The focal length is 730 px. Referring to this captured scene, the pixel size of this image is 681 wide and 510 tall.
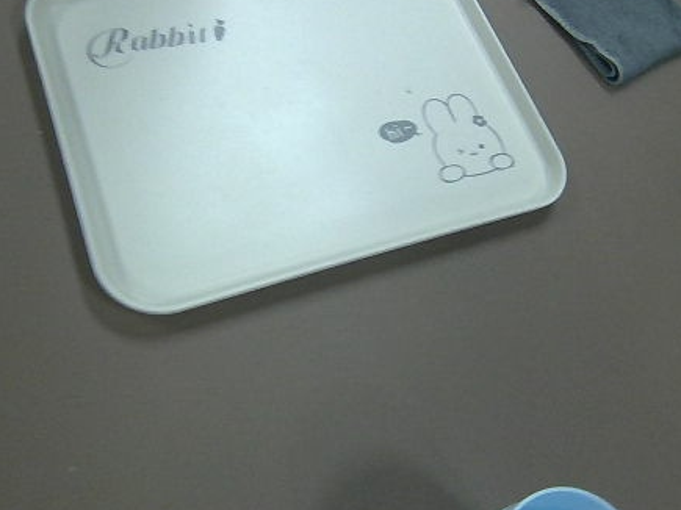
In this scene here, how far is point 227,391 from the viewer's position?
369 millimetres

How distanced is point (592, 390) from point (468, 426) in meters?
0.087

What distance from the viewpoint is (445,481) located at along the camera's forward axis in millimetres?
385

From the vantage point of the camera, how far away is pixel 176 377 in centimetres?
36.4

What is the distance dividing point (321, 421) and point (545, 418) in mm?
133

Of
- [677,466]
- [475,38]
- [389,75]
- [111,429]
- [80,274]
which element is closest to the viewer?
[111,429]

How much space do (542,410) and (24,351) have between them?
27.7 cm

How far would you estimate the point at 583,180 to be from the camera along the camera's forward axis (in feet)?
1.654

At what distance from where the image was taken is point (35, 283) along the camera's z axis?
36.1 centimetres

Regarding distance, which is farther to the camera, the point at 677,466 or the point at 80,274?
the point at 677,466

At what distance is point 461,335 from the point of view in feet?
1.388

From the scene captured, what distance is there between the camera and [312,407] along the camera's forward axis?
379mm

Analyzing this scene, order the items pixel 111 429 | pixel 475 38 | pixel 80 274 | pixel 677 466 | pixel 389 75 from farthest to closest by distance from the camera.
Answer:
pixel 475 38, pixel 389 75, pixel 677 466, pixel 80 274, pixel 111 429

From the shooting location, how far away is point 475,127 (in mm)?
491

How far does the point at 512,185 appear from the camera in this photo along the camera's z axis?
0.480 metres

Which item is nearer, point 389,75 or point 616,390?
point 616,390

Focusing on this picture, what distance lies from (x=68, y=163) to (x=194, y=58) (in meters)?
0.111

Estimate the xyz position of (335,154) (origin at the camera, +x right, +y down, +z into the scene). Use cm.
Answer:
(-0.3, -6.2, 44.7)

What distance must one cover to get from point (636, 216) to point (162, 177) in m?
0.323

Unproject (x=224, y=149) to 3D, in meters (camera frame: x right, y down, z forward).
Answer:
(-0.068, -0.062, 0.424)

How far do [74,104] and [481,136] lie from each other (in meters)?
0.258

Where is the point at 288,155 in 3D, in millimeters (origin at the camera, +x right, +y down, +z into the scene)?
(-31, -60, 436)

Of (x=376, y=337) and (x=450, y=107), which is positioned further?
(x=450, y=107)
